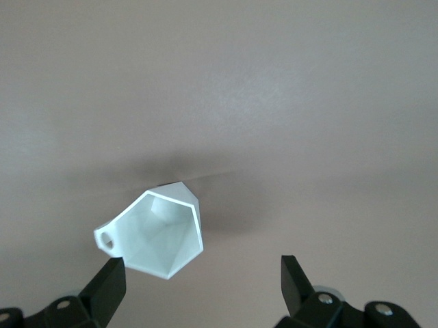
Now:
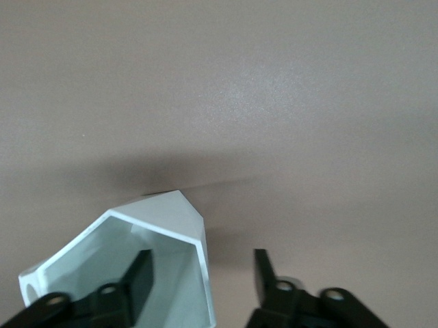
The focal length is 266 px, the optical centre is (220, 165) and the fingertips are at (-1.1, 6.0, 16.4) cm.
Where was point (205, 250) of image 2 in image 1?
[198, 217]
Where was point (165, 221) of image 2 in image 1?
[177, 196]
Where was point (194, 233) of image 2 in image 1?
[192, 204]
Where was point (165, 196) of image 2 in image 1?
[174, 184]
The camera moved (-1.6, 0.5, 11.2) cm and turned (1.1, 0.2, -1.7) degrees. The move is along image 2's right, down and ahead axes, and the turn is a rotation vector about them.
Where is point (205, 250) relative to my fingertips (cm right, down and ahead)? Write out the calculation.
In image 1: (198, 217)
Lens distortion: small
Corrected for the turn = (198, 217) rotated by (-1.1, -0.2, 1.7) degrees = (195, 222)
Shift in y = 222 − 250 = -28 px
Pixels from centre = 222 − 165 = 57 px
Depth = (focal length × move down − pixels from centre × move ahead) ÷ shift = (266 × 0.5 − 57 × 11.2) ÷ (-28) = (133 − 638.4) ÷ (-28) = -505.4 ÷ (-28) = 18.1 cm
Right of the camera = (x − centre x) × depth ÷ focal length = (205 − 220) × 18.1 ÷ 266 = -1.0 cm
Down from the camera = (y − centre y) × depth ÷ focal length = (250 − 165) × 18.1 ÷ 266 = 5.8 cm
From the fingertips = (right, down, depth) − fingertips = (-1.0, 5.8, 18.1) − (-1.1, 6.0, 16.4) = (0.1, -0.2, 1.7) cm
Between the fingers? no
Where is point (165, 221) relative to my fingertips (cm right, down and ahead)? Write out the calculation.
In image 1: (177, 196)
Lens distortion: small, but there's too little parallax to triangulate reliably
Depth ≈ 14.8 cm
Right of the camera = (x − centre x) × depth ÷ focal length = (165 − 220) × 14.8 ÷ 266 = -3.1 cm
Down from the camera = (y − centre y) × depth ÷ focal length = (221 − 165) × 14.8 ÷ 266 = 3.1 cm
From the fingertips = (right, down, depth) − fingertips = (-3.1, 3.1, 14.8) − (-1.1, 6.0, 16.4) = (-2.0, -2.9, -1.6) cm
Between the fingers? no
